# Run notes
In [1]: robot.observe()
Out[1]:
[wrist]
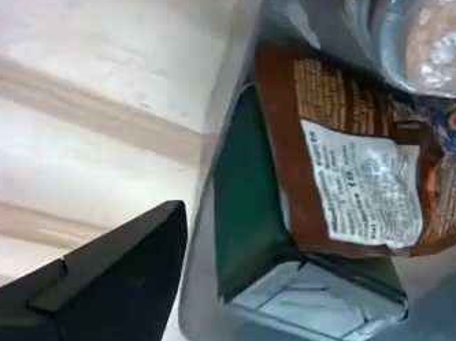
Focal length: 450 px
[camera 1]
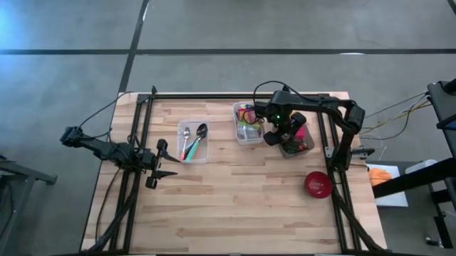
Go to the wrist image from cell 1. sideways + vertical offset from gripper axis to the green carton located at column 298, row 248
left 1.0 centimeters, down 1.1 centimeters
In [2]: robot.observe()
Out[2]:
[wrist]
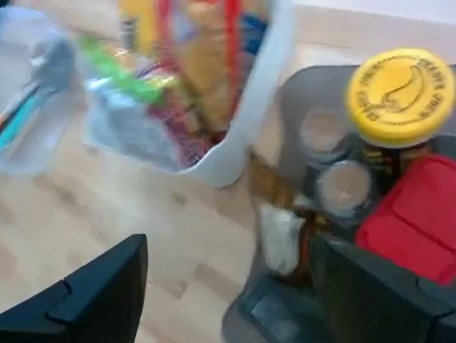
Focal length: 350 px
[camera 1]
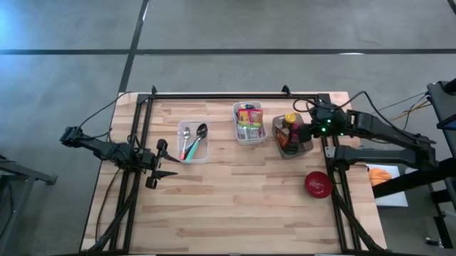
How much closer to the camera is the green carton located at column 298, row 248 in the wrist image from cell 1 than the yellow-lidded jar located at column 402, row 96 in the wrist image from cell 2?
5.2 centimeters
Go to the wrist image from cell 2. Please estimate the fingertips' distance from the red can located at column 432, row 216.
about 12.8 centimeters
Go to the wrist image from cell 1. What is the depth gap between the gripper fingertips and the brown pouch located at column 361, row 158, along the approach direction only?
about 4.5 centimeters
